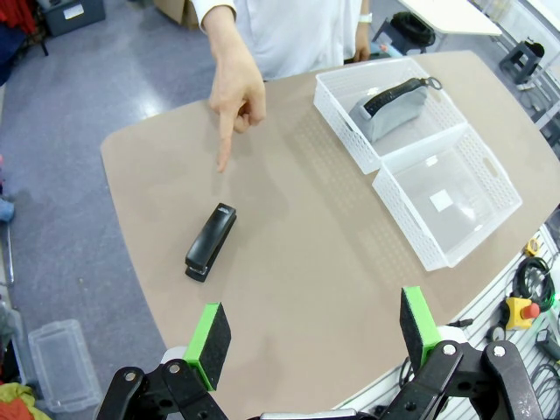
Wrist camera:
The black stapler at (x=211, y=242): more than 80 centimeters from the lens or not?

No.

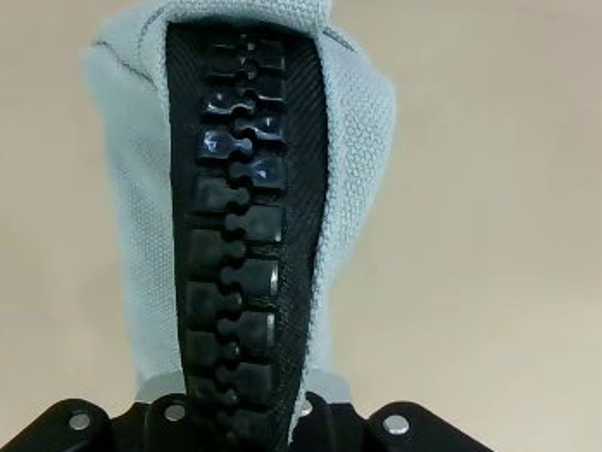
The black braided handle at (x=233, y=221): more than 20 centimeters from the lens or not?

No.

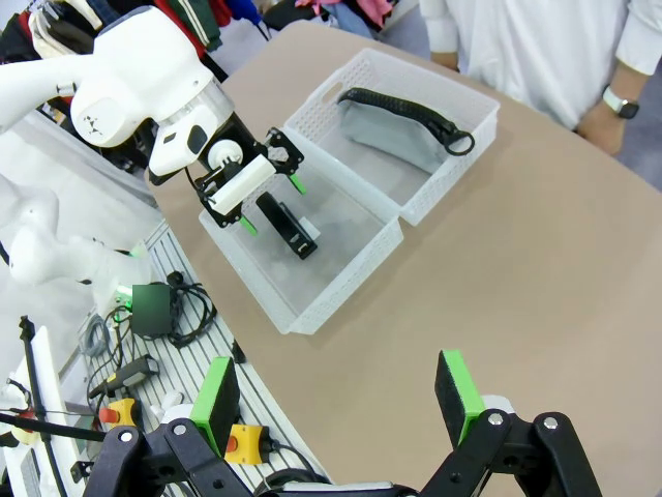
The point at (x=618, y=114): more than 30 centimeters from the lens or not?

Yes.

